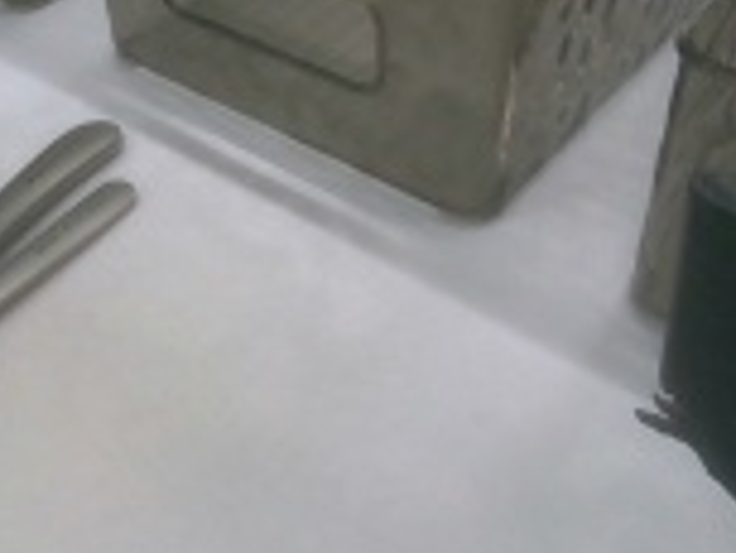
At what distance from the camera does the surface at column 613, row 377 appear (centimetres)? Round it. Around 26cm.
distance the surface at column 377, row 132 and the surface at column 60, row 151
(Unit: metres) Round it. Straight line: 0.10m.
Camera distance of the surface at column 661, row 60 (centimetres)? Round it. Roughly 35cm.
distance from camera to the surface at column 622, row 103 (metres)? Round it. Depth: 0.34m.
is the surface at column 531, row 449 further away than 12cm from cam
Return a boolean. true
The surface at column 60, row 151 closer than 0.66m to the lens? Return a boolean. true
